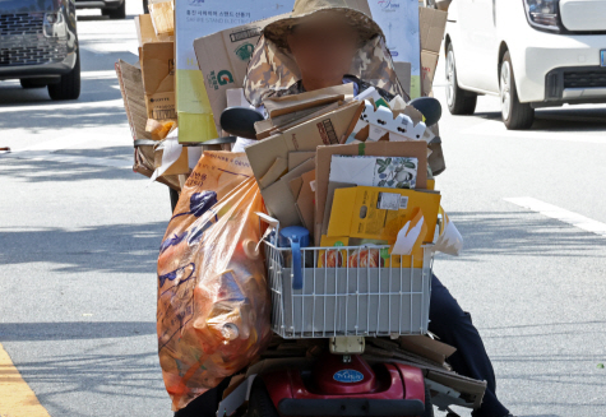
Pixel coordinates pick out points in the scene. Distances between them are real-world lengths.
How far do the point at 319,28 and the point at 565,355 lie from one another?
3.14 metres

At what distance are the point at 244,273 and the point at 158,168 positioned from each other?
6.68 ft

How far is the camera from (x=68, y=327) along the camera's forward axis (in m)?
13.1

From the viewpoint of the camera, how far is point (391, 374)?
8.81m

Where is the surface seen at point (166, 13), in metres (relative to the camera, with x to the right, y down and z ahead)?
(-0.53, -0.75, 11.04)

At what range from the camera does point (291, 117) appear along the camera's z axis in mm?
8722

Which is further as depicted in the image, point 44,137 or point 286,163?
point 44,137

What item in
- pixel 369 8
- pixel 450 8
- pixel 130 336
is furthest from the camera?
pixel 450 8

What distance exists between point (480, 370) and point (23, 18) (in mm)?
22519

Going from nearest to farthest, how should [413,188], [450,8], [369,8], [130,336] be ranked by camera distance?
1. [413,188]
2. [369,8]
3. [130,336]
4. [450,8]

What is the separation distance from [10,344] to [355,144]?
4477 mm

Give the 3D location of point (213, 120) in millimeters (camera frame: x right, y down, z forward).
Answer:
(-305, -300, 9749)

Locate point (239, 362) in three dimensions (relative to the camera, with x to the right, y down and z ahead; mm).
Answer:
(-189, 457, 8446)

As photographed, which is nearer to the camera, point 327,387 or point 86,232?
point 327,387

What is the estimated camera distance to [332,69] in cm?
918

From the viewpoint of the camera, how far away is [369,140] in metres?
8.45

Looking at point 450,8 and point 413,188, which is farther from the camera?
point 450,8

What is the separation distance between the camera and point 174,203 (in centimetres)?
1267

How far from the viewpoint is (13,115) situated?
31.4m

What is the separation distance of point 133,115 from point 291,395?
2.96 meters

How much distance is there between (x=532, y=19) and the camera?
1037 inches

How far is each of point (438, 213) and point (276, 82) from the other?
99 cm

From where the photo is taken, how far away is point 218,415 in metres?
8.99
